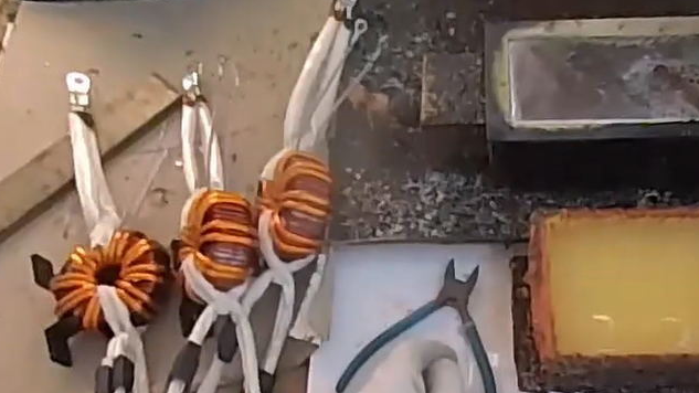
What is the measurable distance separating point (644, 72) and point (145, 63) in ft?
1.788

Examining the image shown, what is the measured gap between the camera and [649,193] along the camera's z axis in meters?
0.628

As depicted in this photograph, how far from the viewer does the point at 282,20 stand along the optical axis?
0.839 metres

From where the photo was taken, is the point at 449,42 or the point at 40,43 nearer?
the point at 449,42

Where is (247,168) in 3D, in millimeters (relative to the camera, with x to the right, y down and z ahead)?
(-96, -27, 751)

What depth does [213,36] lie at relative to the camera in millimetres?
869

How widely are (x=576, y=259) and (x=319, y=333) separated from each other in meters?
0.215

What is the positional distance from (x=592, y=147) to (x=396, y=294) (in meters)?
0.218

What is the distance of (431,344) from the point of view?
528 mm

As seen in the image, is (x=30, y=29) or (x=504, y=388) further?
(x=30, y=29)

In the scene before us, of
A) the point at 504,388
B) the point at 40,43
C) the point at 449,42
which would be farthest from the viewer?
the point at 40,43

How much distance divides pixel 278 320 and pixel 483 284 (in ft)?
0.570

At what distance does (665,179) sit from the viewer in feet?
2.056

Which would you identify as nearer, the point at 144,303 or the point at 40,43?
the point at 144,303

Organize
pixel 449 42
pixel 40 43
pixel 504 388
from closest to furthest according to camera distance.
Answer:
1. pixel 504 388
2. pixel 449 42
3. pixel 40 43

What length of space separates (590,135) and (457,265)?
15.7 cm

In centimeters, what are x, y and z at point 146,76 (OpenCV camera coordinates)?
(-21.4, -12.9, 84.9)

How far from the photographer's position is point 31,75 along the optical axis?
88.1cm

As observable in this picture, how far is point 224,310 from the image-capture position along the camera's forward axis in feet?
1.981

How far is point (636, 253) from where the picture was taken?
532mm

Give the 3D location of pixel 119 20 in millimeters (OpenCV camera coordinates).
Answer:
(-262, -206, 924)

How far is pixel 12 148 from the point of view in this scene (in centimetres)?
83.0

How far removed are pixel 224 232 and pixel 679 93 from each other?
398 mm
